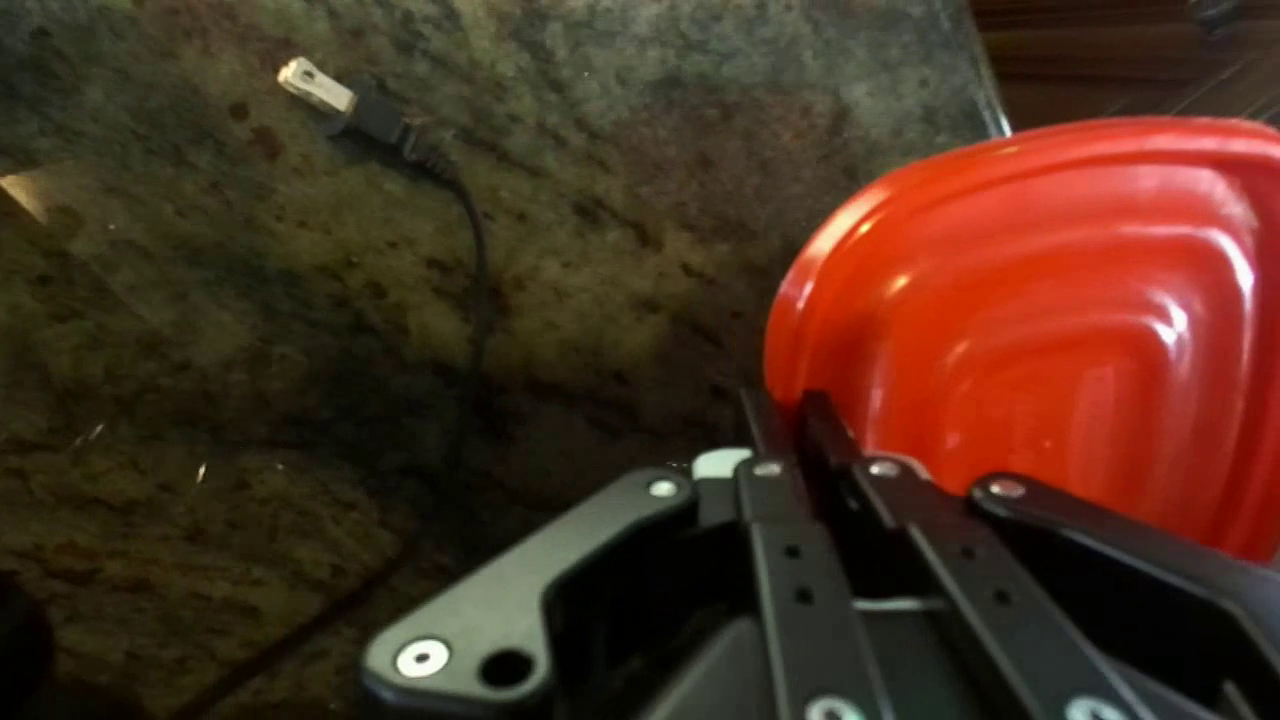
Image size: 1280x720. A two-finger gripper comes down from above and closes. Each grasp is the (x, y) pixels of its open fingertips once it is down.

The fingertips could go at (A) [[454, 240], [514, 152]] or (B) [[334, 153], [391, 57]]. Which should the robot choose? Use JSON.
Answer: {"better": "B", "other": "misses"}

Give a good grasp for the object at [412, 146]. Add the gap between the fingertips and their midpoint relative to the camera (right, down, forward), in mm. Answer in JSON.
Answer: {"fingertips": [[332, 155], [397, 61]], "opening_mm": 36, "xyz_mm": [-87, -78, 226]}

